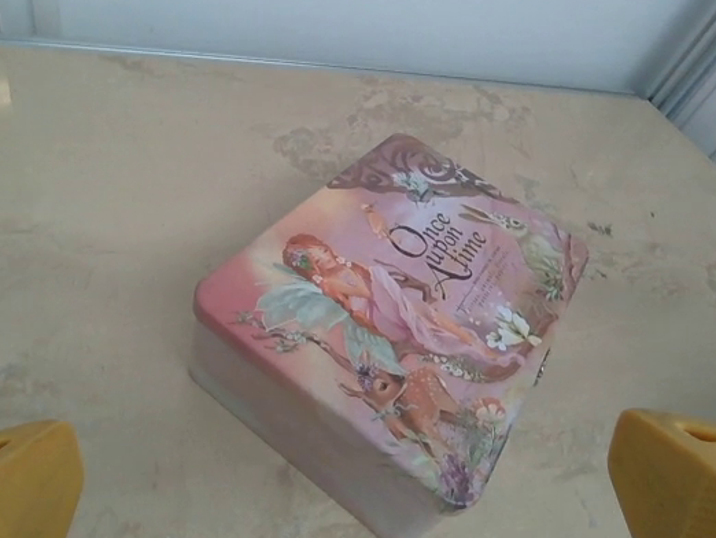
| the point at (449, 324) distance to camera | 324 millimetres. |
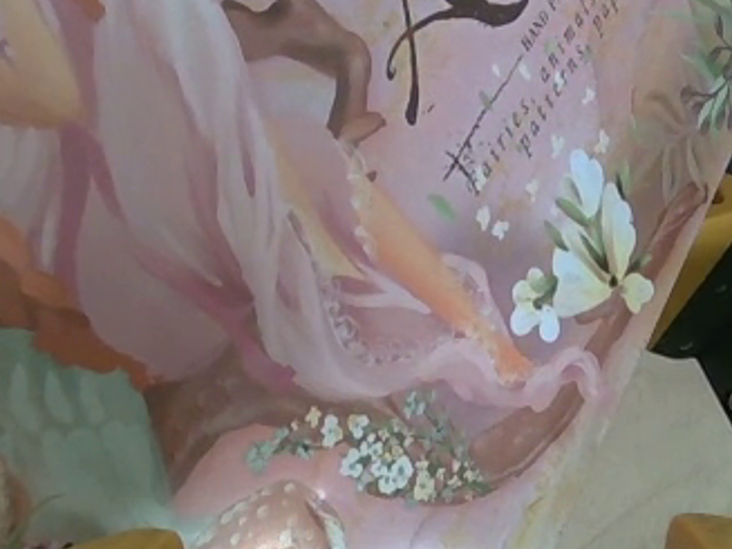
| the point at (361, 225) distance to camera | 120 millimetres. |
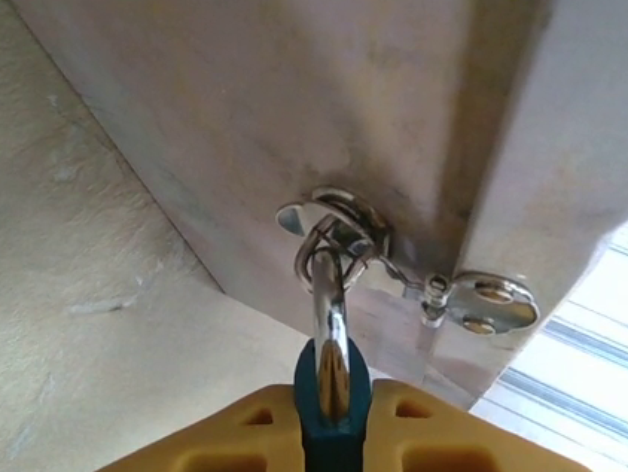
| the point at (2, 441) distance to camera | 123 millimetres. |
